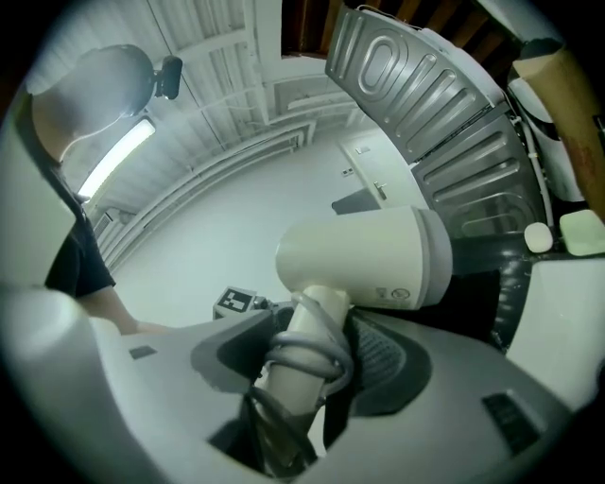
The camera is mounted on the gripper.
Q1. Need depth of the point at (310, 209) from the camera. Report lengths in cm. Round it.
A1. about 202 cm

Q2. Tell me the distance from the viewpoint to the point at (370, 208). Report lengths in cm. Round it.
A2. about 191 cm

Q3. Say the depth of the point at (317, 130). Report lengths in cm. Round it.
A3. about 212 cm

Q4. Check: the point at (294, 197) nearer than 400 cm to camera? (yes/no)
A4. yes

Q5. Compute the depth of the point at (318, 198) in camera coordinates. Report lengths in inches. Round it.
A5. about 81 in

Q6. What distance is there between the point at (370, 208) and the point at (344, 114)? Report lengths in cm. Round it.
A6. about 179 cm

